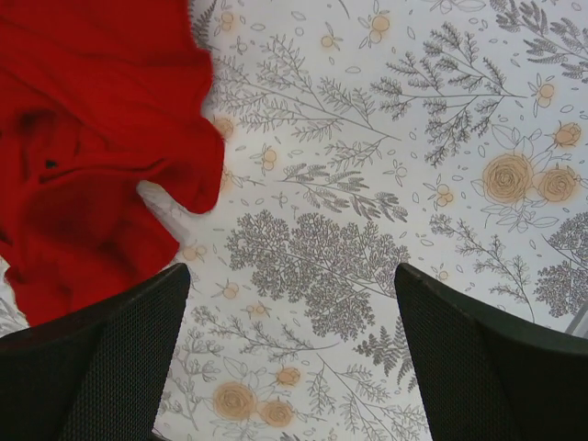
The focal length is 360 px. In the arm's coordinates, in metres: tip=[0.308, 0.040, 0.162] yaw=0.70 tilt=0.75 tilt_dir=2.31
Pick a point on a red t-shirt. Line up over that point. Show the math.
Red t-shirt: pixel (92, 139)
Where the gripper would land: (299, 225)
Offset right in the image ≈ -0.166 m
Offset up in the image ≈ 0.070 m
Image right, in the arm's axes = (cos(yaw), sin(yaw)) = (cos(0.70), sin(0.70)) = (0.765, 0.644)
Image up, in the arm's axes = (-sin(yaw), cos(yaw)) = (-0.644, 0.765)
Move = offset right · image right + offset up · image up = -0.166 · (0.765, 0.644) + 0.070 · (-0.644, 0.765) = (-0.172, -0.053) m
New position = tip + move = (0.308, 0.040) + (-0.172, -0.053) = (0.136, -0.013) m
Distance to move = √((-0.172)² + (-0.053)²) = 0.180 m
Lined up to begin with (within 0.02 m)? 0.180 ≥ 0.02, so no
